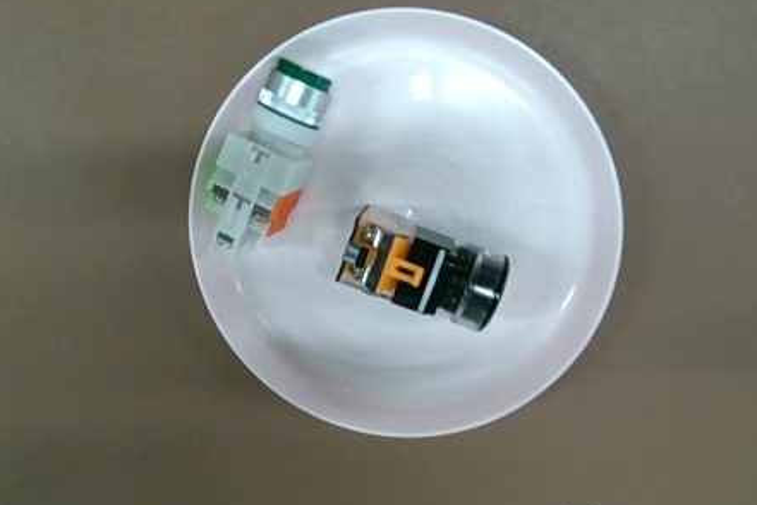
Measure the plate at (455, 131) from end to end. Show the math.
Physical span ~ 18.3 cm
Edges: (189, 222), (622, 222)
Span in pixels = 622 - 189 = 433 px
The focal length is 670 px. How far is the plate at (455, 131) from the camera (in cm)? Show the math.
Distance = focal length * physical span / span in pixels = 670 * 18.3 / 433 = 28.3 cm
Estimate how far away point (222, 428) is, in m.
0.330
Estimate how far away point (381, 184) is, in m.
0.293
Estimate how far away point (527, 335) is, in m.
0.303
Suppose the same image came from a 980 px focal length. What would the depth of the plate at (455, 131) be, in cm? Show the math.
Distance = focal length * physical span / span in pixels = 980 * 18.3 / 433 = 41.4 cm
